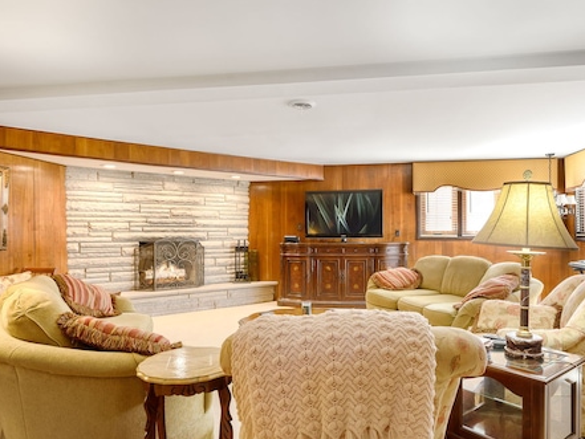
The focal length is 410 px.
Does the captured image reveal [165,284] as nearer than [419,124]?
No

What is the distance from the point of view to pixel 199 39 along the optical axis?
225cm

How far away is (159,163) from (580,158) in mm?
5417

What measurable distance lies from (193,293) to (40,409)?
14.3ft

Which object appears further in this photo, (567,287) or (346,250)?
(346,250)

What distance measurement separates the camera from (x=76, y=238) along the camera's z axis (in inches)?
218

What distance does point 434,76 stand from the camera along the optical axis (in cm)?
251

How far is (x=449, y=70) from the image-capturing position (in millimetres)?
2448

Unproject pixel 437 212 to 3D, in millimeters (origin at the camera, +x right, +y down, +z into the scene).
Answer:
(2295, -103, 6336)

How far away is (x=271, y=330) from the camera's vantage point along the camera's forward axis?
4.04 feet

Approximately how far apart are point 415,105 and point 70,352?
300 centimetres

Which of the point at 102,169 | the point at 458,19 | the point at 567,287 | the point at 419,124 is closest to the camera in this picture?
the point at 458,19

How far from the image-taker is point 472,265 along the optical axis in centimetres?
441

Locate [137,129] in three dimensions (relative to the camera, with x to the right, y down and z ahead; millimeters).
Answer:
(-1586, -925, 4288)

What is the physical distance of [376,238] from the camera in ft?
21.1

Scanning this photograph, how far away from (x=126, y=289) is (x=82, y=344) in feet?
13.9

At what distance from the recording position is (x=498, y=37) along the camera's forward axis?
2.14 m

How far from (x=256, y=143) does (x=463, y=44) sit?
3065 mm

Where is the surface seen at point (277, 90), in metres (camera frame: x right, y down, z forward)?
(-0.09, -0.88, 2.83)

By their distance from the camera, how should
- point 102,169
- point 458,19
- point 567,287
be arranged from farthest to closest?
point 102,169 > point 567,287 > point 458,19

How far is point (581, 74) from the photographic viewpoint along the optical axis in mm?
2442

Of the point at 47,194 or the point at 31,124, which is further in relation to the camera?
the point at 47,194

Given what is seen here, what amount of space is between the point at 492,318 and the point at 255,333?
2387mm
